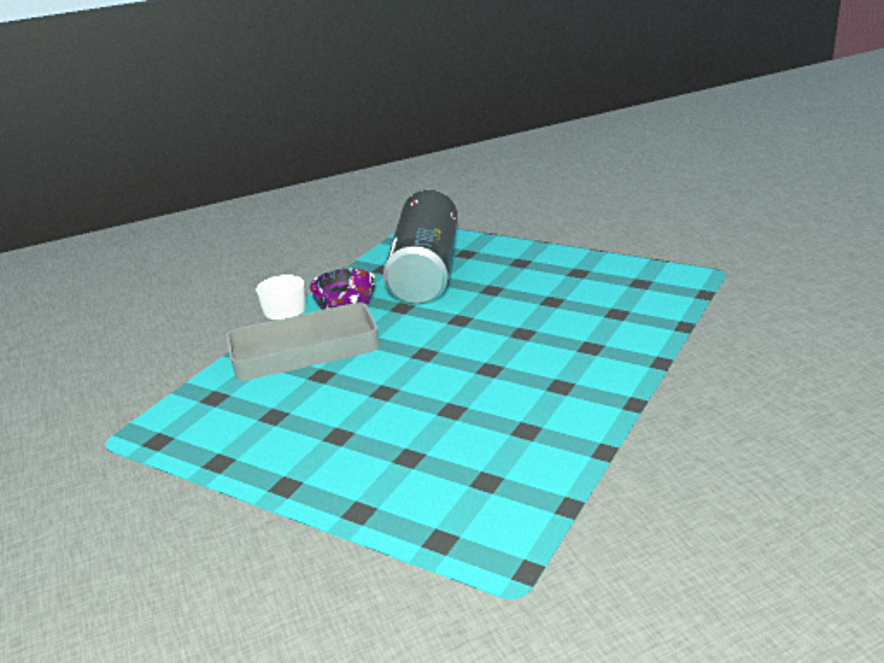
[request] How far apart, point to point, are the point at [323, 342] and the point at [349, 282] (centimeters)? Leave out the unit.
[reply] 12.0
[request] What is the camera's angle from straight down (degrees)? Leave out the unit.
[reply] 60
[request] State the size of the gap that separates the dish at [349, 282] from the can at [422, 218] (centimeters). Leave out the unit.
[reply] 1.1
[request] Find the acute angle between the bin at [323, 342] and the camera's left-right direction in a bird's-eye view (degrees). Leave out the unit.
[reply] 17
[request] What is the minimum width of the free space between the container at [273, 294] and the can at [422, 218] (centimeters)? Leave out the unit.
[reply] 6.9
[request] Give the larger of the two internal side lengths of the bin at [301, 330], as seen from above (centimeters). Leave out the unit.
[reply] 10.8
